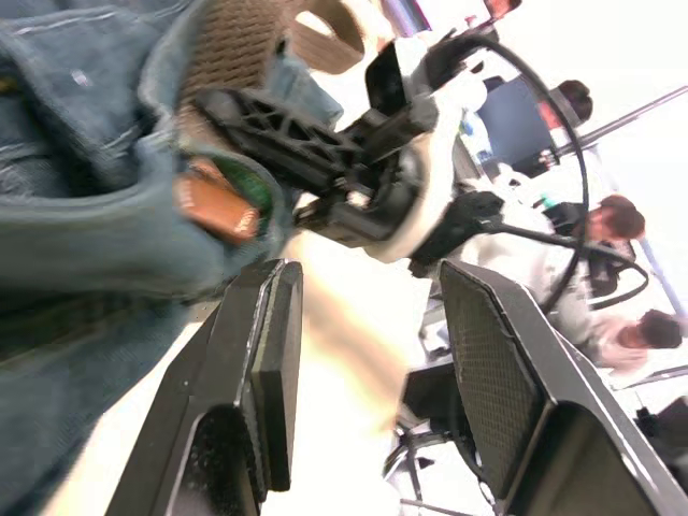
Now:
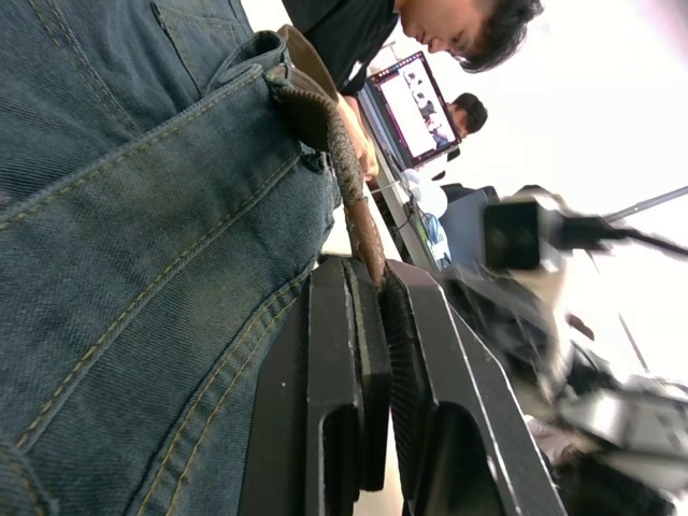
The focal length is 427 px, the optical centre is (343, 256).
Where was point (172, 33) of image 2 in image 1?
out of view
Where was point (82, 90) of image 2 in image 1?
out of view
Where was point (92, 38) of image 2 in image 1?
out of view
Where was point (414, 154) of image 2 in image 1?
hidden
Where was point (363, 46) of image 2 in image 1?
out of view
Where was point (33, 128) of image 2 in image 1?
out of view
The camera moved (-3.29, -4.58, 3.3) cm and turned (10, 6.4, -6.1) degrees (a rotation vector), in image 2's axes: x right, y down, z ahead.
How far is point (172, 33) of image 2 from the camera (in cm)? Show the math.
In image 1: out of view, so can't triangulate
Depth by eye ≈ 19.7 cm
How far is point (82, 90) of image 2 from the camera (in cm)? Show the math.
In image 1: out of view, so can't triangulate
Depth by eye ≈ 13.4 cm
